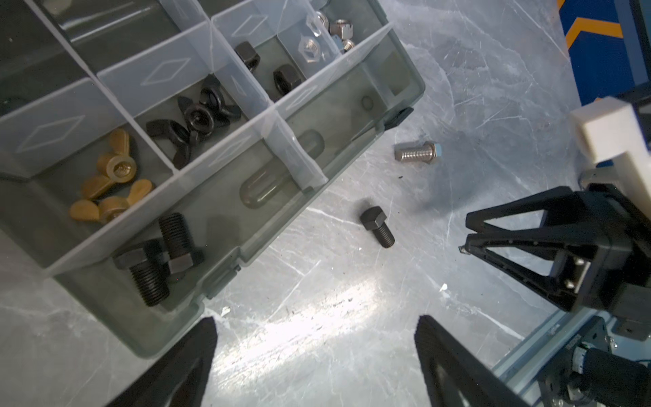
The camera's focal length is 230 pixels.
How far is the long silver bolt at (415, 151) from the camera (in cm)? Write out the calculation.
Real size ≈ 5.5 cm
Edges: (395, 150), (441, 153)
Apparent size = sqrt((441 - 395)^2 + (153 - 150)^2) = 46 px
Depth = focal length * real size / apparent size = 230 * 5.5 / 46 = 27.5 cm
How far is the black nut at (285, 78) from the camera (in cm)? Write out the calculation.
Real size ≈ 2.3 cm
Edges: (275, 85), (297, 71)
Apparent size = sqrt((297 - 275)^2 + (85 - 71)^2) = 26 px
Depth = focal length * real size / apparent size = 230 * 2.3 / 26 = 20.3 cm
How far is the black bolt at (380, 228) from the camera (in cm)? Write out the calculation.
Real size ≈ 4.4 cm
Edges: (367, 209), (392, 245)
Apparent size = sqrt((392 - 367)^2 + (245 - 209)^2) = 44 px
Depth = focal length * real size / apparent size = 230 * 4.4 / 44 = 23.0 cm
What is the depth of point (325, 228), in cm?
22.7
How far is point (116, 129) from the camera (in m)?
0.167
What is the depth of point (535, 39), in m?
0.408
